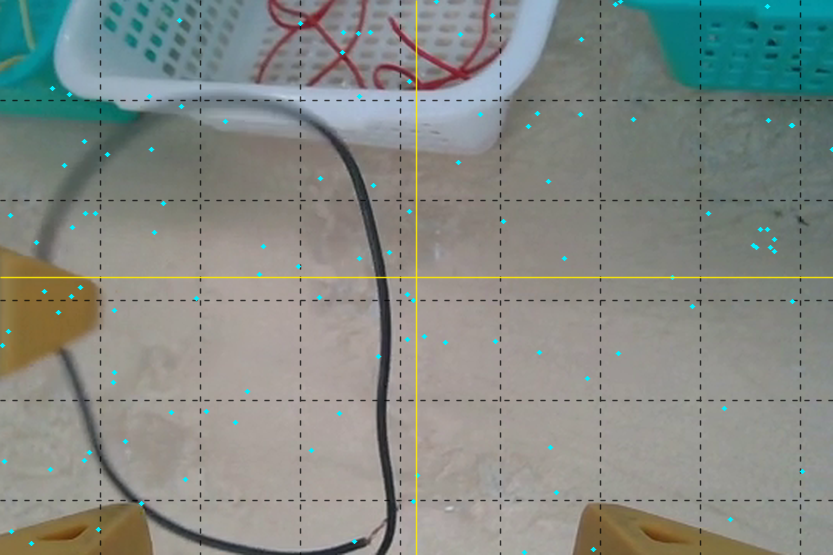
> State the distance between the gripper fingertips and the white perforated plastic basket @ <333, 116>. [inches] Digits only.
7.6
